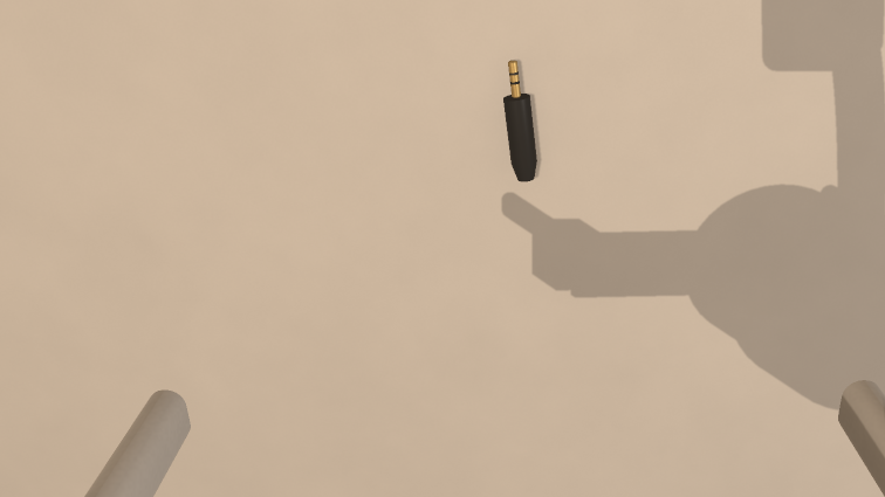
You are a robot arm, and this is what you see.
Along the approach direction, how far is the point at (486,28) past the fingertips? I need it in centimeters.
Roughly 19.1 cm.
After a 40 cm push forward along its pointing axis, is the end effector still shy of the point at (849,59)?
No.
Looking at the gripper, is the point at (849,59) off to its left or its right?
Confirmed: right.
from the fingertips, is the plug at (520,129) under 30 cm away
Yes.
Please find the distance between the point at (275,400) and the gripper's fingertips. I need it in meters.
approx 0.259 m
